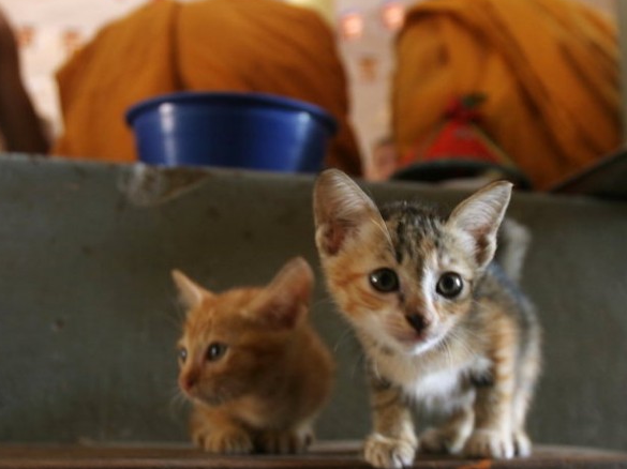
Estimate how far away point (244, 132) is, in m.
0.654
